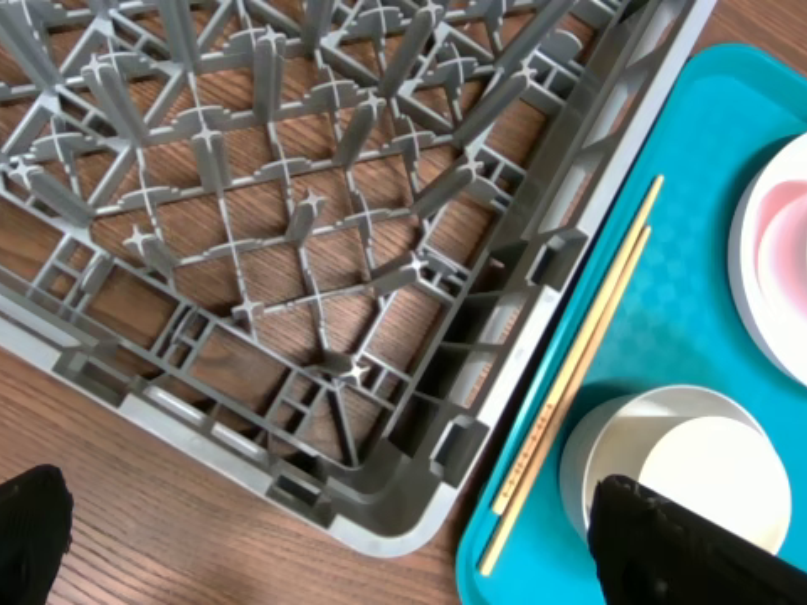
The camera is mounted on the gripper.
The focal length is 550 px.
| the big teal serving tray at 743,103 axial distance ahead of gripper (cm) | 32 |
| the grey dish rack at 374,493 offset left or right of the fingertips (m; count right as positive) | 0.02 |
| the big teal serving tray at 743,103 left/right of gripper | right |
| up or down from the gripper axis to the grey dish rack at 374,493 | down |
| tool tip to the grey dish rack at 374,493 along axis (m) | 0.13 |
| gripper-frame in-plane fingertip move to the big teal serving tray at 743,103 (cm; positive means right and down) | [28, -3] |
